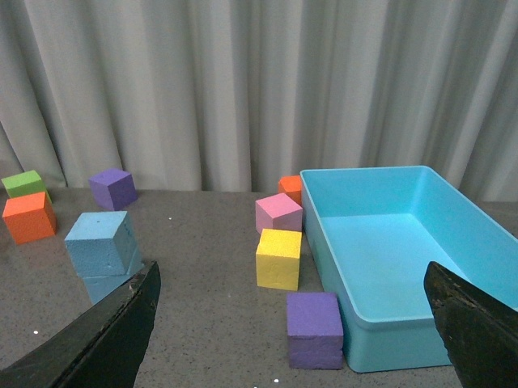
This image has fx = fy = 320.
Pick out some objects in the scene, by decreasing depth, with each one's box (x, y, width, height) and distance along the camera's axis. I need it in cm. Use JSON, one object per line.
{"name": "purple cube", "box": [88, 168, 49, 43], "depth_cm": 62.9}
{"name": "green cube", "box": [1, 171, 49, 29], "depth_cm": 62.6}
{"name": "gray curtain", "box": [0, 0, 518, 201], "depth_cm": 61.9}
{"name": "orange cube", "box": [278, 175, 24, 31], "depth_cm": 60.7}
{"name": "light blue plastic bin", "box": [301, 167, 217, 206], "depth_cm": 56.7}
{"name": "orange cube", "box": [2, 192, 55, 52], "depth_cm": 54.2}
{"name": "pink cube", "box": [256, 193, 47, 40], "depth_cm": 52.4}
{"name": "yellow cube", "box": [256, 229, 46, 62], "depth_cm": 43.1}
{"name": "blue cube", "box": [65, 211, 75, 67], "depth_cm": 37.1}
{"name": "purple cube", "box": [287, 293, 56, 76], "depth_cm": 33.3}

